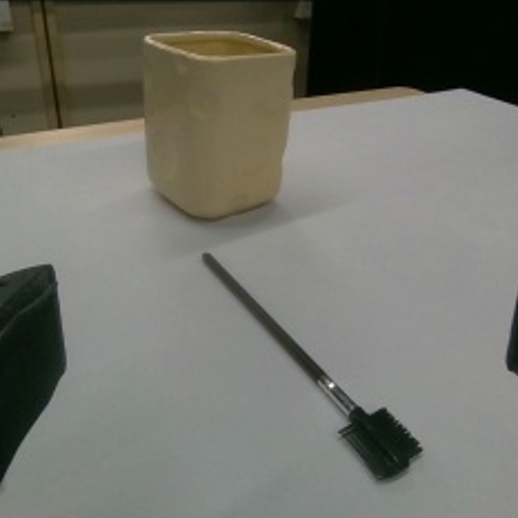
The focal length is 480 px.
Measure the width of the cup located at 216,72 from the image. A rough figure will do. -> 10 cm
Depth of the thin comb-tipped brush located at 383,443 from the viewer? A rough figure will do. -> 19 cm
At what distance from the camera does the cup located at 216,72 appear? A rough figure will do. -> 27 cm
